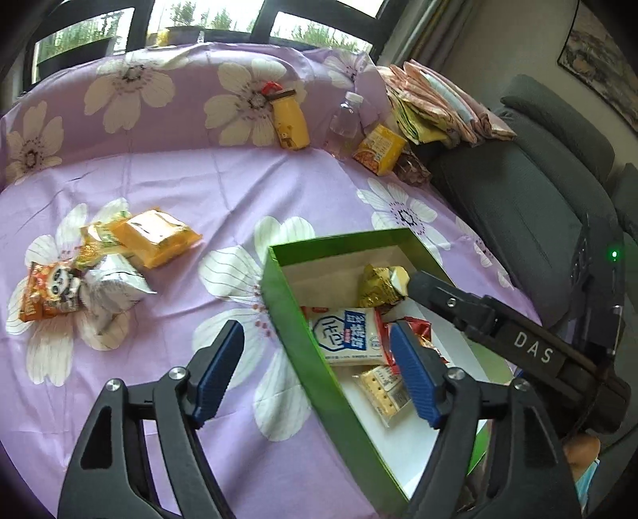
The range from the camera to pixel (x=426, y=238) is 466 mm.
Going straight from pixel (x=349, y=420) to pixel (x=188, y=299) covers 191 mm.
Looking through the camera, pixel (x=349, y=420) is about 141 mm away.
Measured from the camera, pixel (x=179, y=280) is 233 mm away.
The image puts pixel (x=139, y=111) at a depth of 324 mm.
